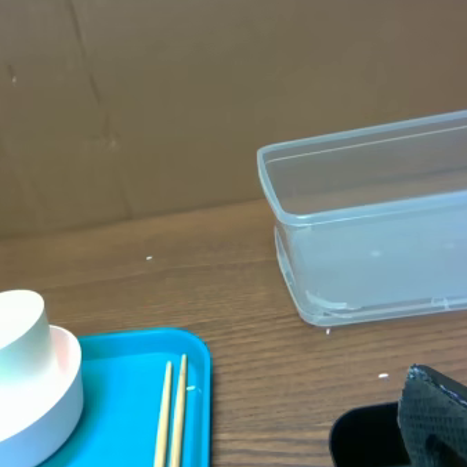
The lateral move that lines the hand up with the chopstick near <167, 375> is 0.5 in to the left.
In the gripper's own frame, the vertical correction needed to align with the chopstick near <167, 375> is 7.2 in down.
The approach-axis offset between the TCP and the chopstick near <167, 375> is 7.8 in.
